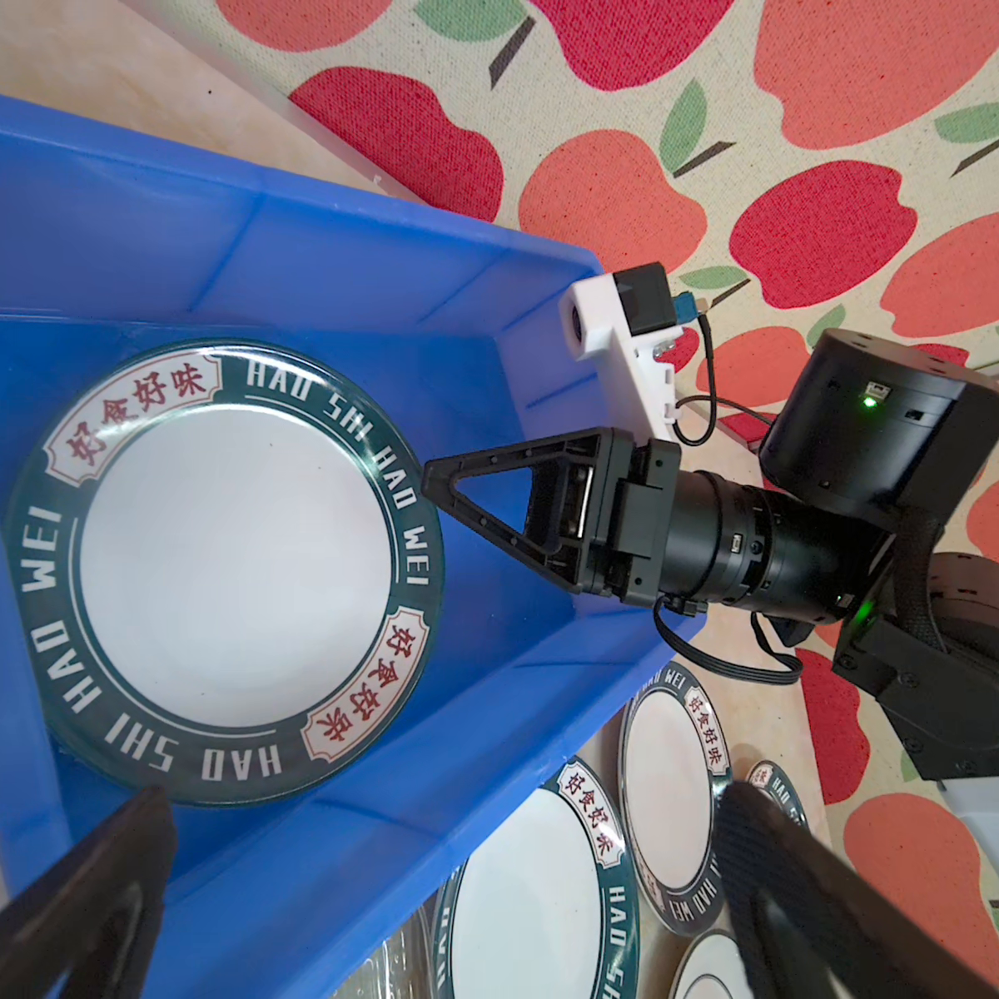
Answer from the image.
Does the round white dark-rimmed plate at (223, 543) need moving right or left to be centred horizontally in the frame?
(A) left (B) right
(B) right
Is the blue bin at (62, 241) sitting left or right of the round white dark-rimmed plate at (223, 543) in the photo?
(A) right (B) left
(B) left
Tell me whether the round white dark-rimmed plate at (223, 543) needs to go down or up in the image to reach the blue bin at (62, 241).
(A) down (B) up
(B) up
